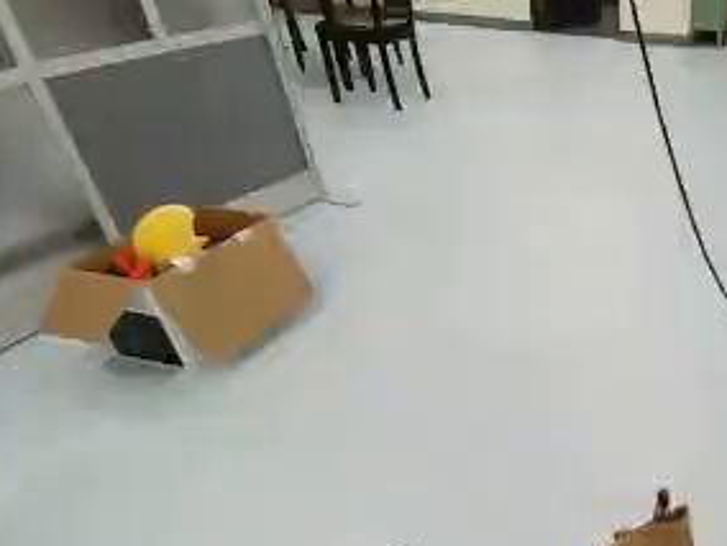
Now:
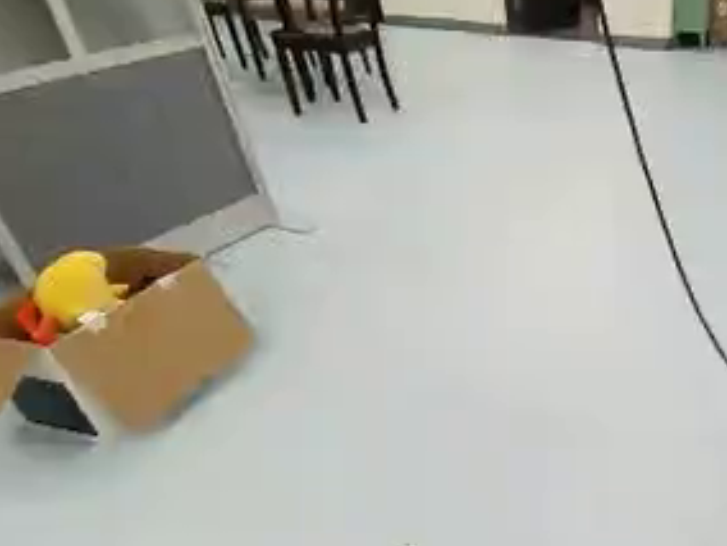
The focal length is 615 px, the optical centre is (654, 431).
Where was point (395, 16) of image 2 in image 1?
[426, 12]
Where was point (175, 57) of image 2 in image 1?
[241, 41]
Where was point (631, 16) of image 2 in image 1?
[651, 14]
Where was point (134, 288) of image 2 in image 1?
[214, 240]
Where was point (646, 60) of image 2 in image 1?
[667, 56]
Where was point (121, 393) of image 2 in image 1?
[202, 331]
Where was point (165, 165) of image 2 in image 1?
[229, 139]
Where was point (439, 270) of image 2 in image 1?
[472, 240]
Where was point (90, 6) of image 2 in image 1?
out of view
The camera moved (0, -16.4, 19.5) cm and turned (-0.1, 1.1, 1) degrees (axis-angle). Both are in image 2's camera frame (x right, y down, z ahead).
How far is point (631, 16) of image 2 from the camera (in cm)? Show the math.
Match in image 1: (651, 14)
Lens distortion: small
Corrected for the turn = (651, 14) rotated by (0.1, -1.1, -1) degrees = (632, 12)
Parallax in y = 12 - 16 = -4 px, too small to triangulate
Depth: about 600.0 cm
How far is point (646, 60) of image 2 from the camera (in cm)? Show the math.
Match in image 1: (667, 56)
Lens distortion: small
Corrected for the turn = (667, 56) rotated by (0.1, -1.1, -1) degrees = (649, 55)
Parallax in y = 55 - 60 = -5 px, too small to triangulate
Depth: about 551.3 cm
